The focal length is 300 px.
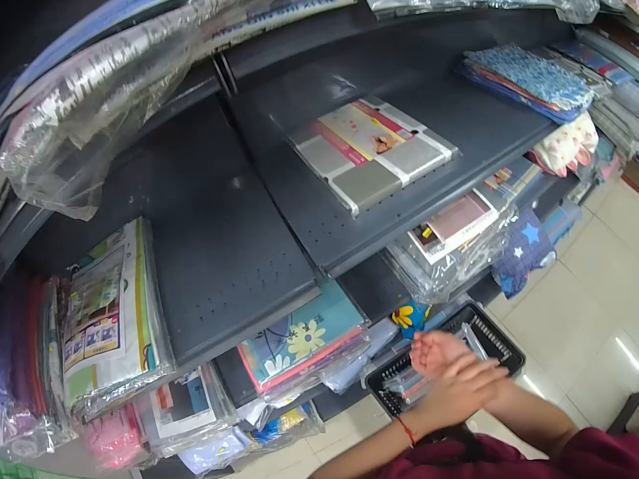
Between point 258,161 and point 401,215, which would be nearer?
point 401,215

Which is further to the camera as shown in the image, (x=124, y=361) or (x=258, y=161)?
(x=258, y=161)

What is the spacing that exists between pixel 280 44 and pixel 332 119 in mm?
433

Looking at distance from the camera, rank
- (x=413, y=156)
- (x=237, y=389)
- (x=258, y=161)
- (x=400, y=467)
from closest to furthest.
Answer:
(x=400, y=467) → (x=413, y=156) → (x=258, y=161) → (x=237, y=389)

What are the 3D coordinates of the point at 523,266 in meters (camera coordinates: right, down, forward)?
(0.721, 0.104, 0.882)

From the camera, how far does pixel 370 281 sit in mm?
737

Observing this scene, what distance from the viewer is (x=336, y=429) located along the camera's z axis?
3.666 ft

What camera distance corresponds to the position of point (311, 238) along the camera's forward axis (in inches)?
19.29

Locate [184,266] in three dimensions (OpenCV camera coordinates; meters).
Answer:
(-0.271, 0.055, 0.549)

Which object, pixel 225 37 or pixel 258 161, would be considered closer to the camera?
pixel 225 37

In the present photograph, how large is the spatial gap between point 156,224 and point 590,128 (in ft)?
4.85

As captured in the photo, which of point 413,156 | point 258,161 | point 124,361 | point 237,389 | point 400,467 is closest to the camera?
point 400,467

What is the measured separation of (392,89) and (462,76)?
223mm

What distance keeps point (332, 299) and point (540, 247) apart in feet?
2.74

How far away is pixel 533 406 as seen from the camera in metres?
0.28

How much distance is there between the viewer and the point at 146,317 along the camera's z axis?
0.42 m

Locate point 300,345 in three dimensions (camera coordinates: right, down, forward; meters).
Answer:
(-0.046, 0.230, 0.621)

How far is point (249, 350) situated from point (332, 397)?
27.74 inches

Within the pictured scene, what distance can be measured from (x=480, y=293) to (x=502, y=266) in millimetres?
424

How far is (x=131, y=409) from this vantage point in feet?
2.00

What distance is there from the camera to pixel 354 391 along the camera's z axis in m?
1.15

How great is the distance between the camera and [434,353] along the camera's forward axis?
43.7cm

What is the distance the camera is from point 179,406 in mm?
623
